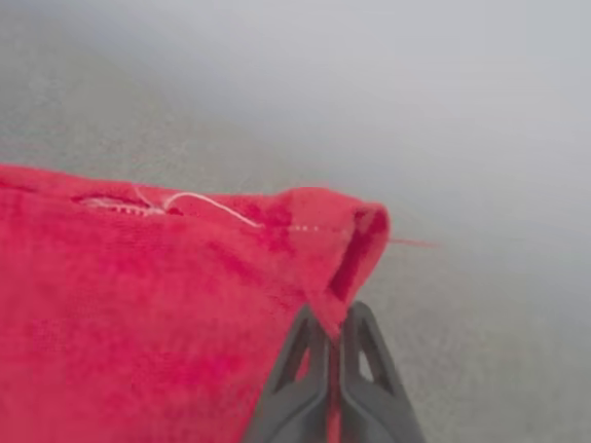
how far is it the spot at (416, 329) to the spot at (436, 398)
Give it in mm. 39mm.
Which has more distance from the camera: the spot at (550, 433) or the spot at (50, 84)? The spot at (50, 84).
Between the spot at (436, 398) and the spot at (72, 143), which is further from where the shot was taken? The spot at (72, 143).
